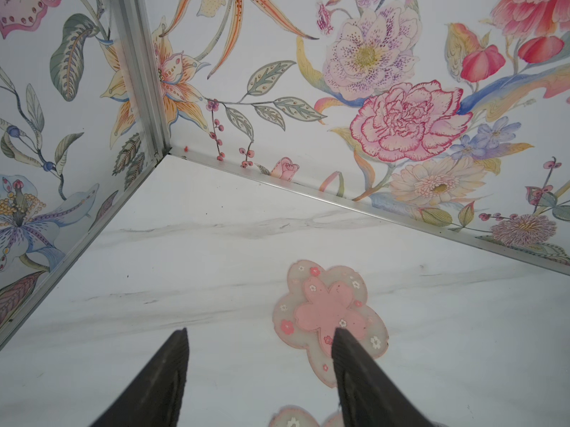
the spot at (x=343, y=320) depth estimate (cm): 33.9
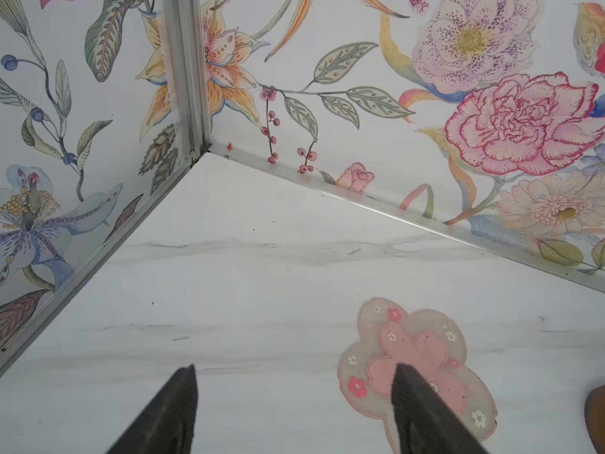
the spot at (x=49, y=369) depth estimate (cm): 29.1
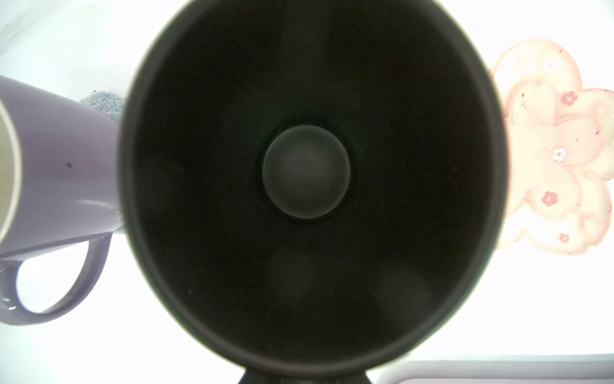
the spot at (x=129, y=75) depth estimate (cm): 17.5
